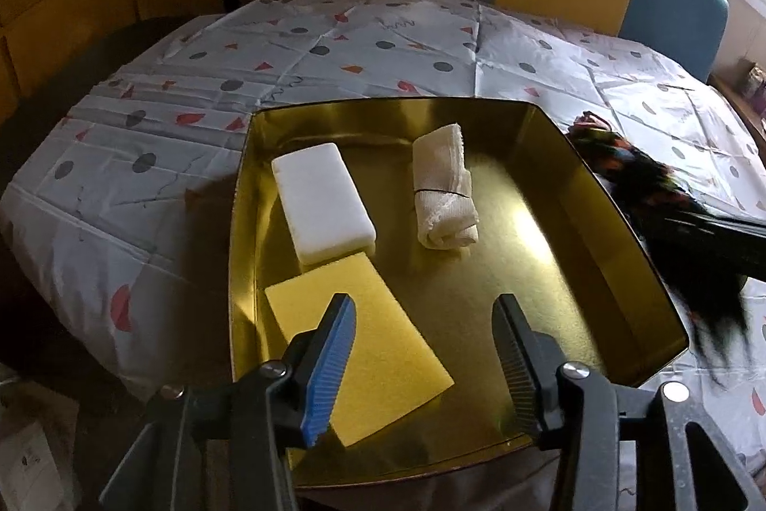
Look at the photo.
**Not the length, the width: how wide is the cream cloth roll?**
The physical width of the cream cloth roll comes out to 4.5 centimeters.

**Let me know the depth of the gold tray.**
In this image, the depth of the gold tray is roughly 28.9 centimeters.

**Which is the more faraway one, the yellow sponge located at (394,373) or the white sponge located at (330,224)?**
Of the yellow sponge located at (394,373) and the white sponge located at (330,224), the camera is farther from the white sponge.

